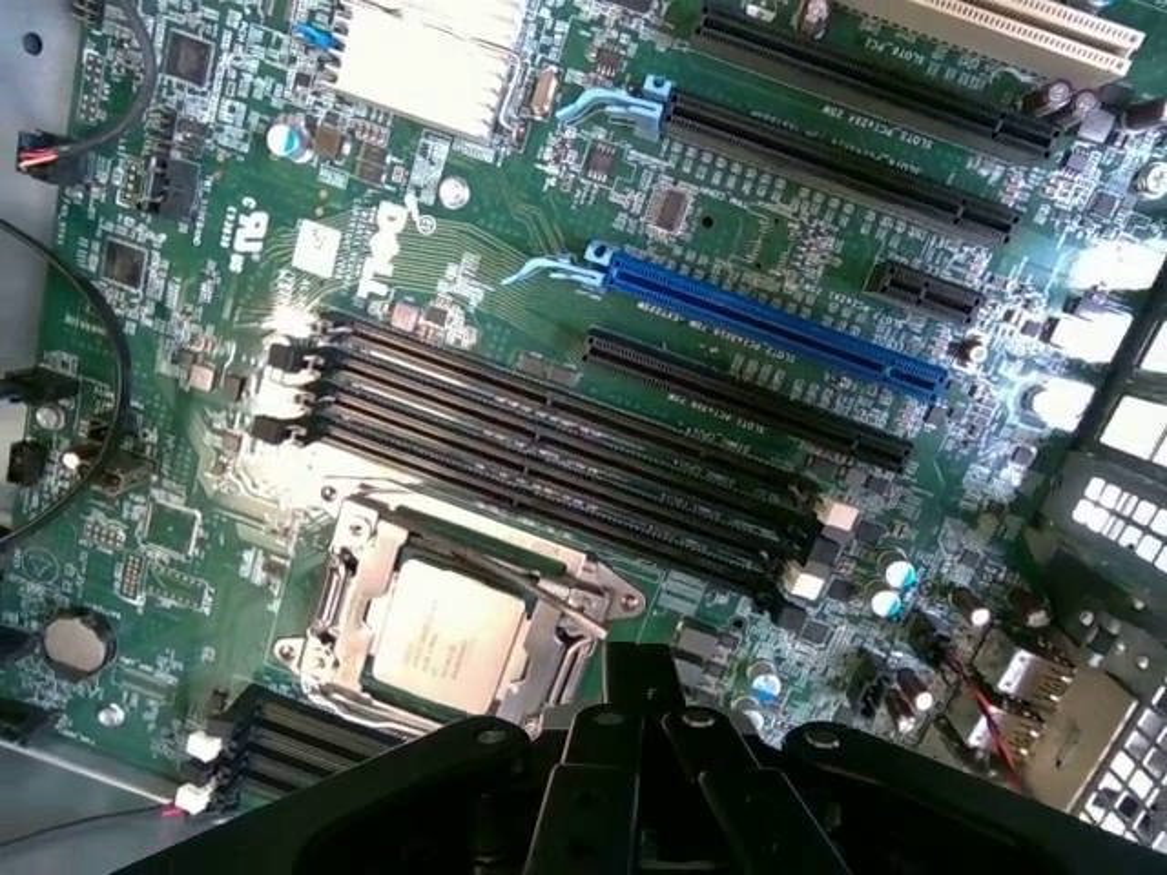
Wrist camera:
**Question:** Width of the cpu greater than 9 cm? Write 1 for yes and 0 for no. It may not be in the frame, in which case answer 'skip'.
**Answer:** 0

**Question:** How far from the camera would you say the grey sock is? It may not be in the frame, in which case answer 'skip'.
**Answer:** skip

